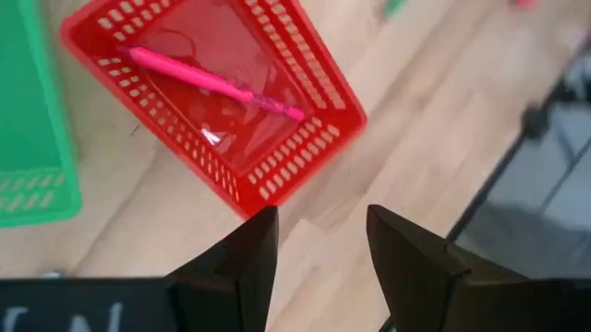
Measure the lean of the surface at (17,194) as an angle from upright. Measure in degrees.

6 degrees

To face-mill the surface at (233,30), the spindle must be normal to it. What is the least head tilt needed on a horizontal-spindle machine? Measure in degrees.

89 degrees

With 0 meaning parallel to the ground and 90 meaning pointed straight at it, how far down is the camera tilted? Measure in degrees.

63 degrees

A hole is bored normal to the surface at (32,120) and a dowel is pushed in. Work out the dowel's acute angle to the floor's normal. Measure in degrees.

2 degrees

